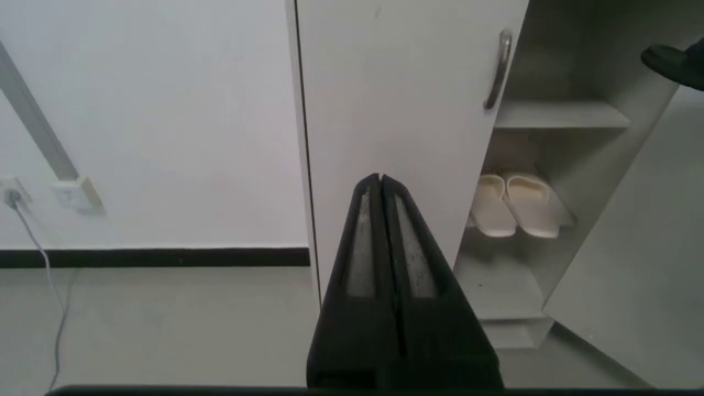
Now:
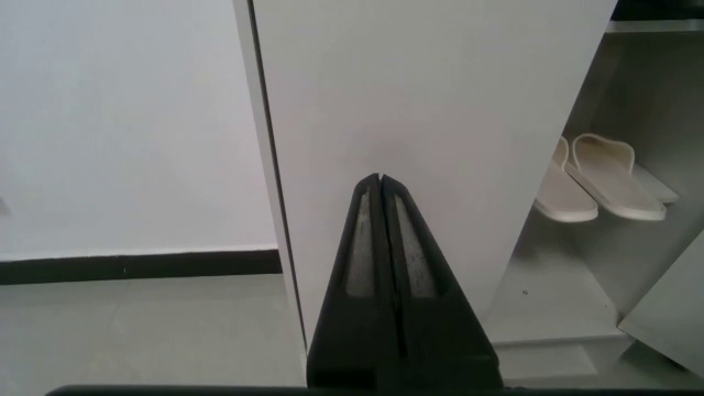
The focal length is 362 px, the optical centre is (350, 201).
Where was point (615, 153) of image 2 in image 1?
[539, 189]
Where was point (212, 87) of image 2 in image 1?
[266, 135]
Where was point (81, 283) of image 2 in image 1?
[152, 268]
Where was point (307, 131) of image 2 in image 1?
[340, 187]
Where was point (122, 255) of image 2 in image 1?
[185, 248]
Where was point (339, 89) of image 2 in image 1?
[358, 168]
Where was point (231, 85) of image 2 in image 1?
[279, 134]
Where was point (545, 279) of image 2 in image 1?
[497, 276]
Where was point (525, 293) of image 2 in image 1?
[481, 285]
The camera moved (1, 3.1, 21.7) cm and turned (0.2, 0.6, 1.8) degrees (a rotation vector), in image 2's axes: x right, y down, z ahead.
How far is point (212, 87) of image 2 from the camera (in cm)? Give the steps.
Same point in image 1: (266, 135)
Lens distortion: small
With the camera's turn undone = (266, 135) rotated by (-0.2, -0.6, -1.8) degrees = (260, 139)
Parallax in y = 139 - 87 = 52 px
Pixels from centre = 139 - 201 = -62 px
Depth = (focal length × move down - pixels from centre × move ahead) / parallax = (362 × 3.1 - (-62) × 21.7) / 52 = (1122.2 - (-1345.4)) / 52 = 2467.6 / 52 = 47.5 cm
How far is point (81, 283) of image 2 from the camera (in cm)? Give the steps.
Same point in image 1: (152, 268)
Lens distortion: small
With the camera's turn undone = (152, 268) rotated by (-0.2, -0.6, -1.8) degrees = (149, 276)
Parallax in x = 149 - 81 = 68 px
Pixels from centre = 149 - 350 = -201 px
Depth = (focal length × move right - pixels from centre × move ahead) / parallax = (362 × 1 - (-201) × 21.7) / 68 = (362 - (-4361.7)) / 68 = 4723.7 / 68 = 69.5 cm
